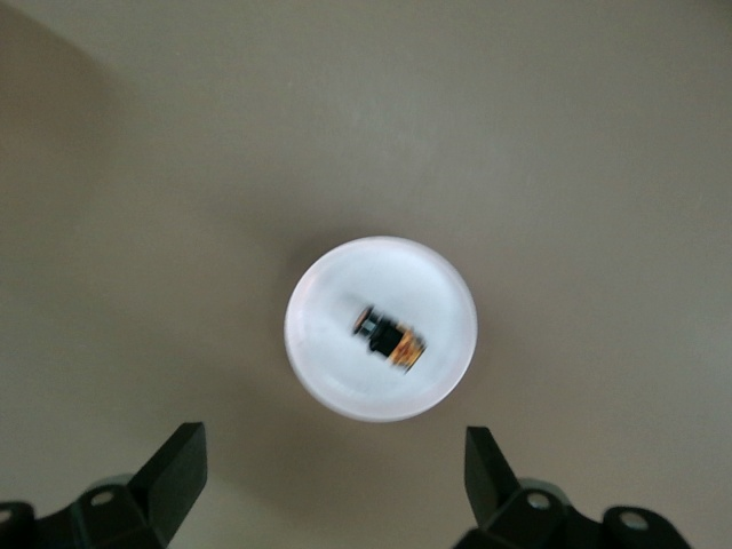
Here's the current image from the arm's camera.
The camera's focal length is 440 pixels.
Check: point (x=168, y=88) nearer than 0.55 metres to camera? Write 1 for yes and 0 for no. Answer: 1
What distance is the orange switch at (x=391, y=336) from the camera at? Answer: 42.4 centimetres
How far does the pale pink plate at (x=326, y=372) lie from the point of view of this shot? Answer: 45.1 centimetres
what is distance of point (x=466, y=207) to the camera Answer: 42.6 centimetres
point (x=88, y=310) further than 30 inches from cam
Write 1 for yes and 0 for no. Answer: 0
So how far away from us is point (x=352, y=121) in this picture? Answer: 41.8 centimetres
